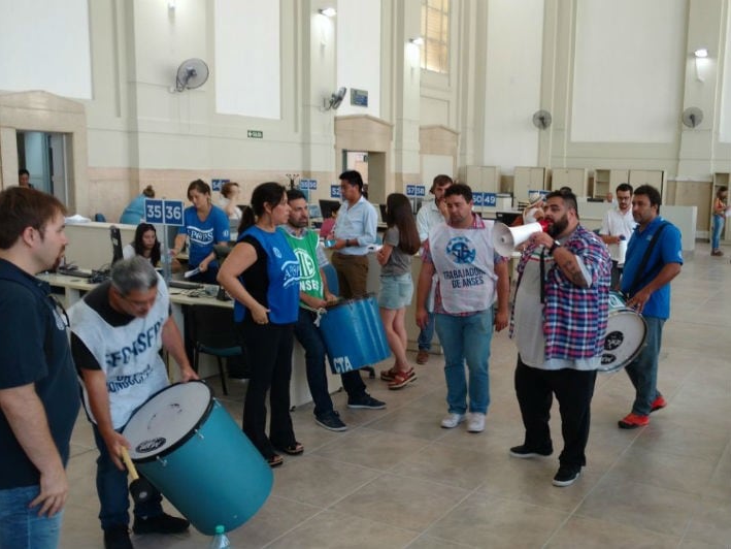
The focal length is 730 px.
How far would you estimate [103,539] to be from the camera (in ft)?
11.0

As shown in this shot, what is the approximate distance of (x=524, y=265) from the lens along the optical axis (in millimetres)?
3924

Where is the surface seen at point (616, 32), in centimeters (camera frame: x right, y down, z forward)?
(652, -629, 1913)

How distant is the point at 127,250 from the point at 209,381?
131 cm

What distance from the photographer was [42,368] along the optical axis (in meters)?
1.90

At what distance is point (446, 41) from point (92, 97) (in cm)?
1120

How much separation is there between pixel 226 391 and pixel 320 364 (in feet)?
3.81

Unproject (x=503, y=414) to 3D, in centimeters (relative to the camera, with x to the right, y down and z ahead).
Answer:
(97, 98, 514)

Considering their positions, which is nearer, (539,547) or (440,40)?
(539,547)

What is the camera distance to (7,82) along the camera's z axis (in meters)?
9.22

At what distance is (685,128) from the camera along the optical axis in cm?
1844

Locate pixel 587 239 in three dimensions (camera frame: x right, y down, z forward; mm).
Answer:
(1119, -174, 3712)

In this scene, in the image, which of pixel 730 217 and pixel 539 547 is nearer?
pixel 539 547

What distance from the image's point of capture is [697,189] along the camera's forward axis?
18.5 metres

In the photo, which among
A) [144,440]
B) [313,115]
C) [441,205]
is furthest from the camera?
[313,115]

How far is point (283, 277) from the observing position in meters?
3.95

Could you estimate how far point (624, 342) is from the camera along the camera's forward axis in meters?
4.25

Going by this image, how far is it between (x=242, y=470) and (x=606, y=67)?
1882 cm

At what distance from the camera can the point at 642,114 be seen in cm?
1905

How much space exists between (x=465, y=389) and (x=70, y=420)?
316 centimetres

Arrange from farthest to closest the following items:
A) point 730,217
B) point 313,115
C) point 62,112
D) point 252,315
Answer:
1. point 730,217
2. point 313,115
3. point 62,112
4. point 252,315

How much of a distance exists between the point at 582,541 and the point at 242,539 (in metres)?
1.56

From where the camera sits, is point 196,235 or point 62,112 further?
point 62,112
